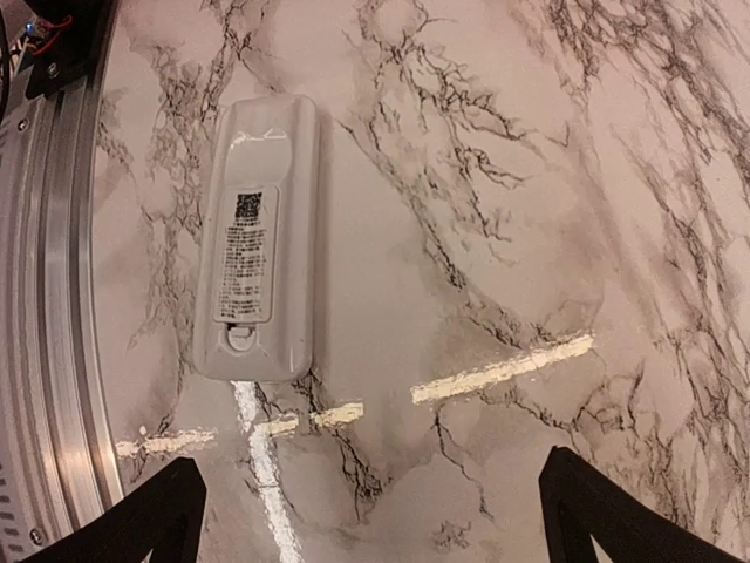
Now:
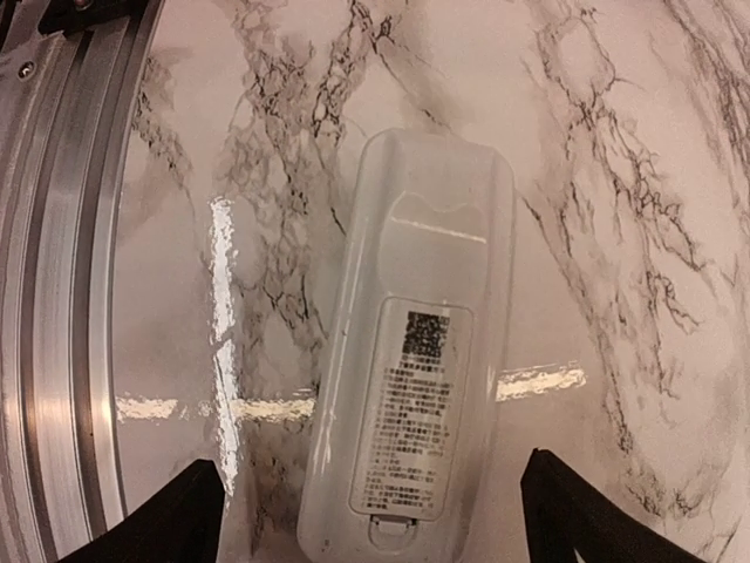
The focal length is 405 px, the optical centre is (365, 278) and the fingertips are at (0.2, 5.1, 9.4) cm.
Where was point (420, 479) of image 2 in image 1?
[252, 293]
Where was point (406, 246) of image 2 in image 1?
[238, 161]
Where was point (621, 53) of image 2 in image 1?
[436, 1]
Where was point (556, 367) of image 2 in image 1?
[374, 227]
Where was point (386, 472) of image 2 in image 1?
[231, 291]
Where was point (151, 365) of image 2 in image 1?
[115, 278]
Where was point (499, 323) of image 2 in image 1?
[303, 193]
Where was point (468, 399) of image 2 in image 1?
[279, 239]
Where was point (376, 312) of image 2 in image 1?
[221, 200]
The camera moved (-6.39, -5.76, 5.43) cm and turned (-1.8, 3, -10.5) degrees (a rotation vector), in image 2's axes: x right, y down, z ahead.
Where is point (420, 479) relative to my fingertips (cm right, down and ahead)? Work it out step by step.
In image 1: (252, 293)
Lens distortion: too large to triangulate
Depth ≈ 9.2 cm
Right of the camera ≈ 1.4 cm
Down from the camera ≈ 5.0 cm
Offset = (right, down, depth) − fingertips = (1.4, 5.0, 9.2) − (0.2, 5.1, 9.4) = (1.2, -0.1, -0.2) cm
Would closing now pinch that exact spot? yes
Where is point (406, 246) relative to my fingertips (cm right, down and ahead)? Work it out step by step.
In image 1: (238, 161)
Lens distortion: small
With the camera's turn undone = (238, 161) rotated by (1.8, -3, 10.5) degrees = (238, 121)
Shift in x = 238 − 406 = -168 px
Pixels from centre = 238 − 365 = -127 px
Depth = (focal length × move right − pixels from centre × move ahead) ÷ shift = (405 × (-6.39) − (-127) × 5.43) ÷ (-168) = (-2587.95 − (-689.61)) ÷ (-168) = -1898.34 ÷ (-168) = 11.3 cm
Right of the camera = (x − centre x) × depth ÷ focal length = (406 − 365) × 11.3 ÷ 405 = 1.1 cm
Down from the camera = (y − centre y) × depth ÷ focal length = (246 − 278) × 11.3 ÷ 405 = -0.9 cm
Offset = (right, down, depth) − fingertips = (1.1, -0.9, 11.3) − (0.2, 5.1, 9.4) = (0.9, -6.0, 1.9) cm
Would closing now pinch that exact spot? no
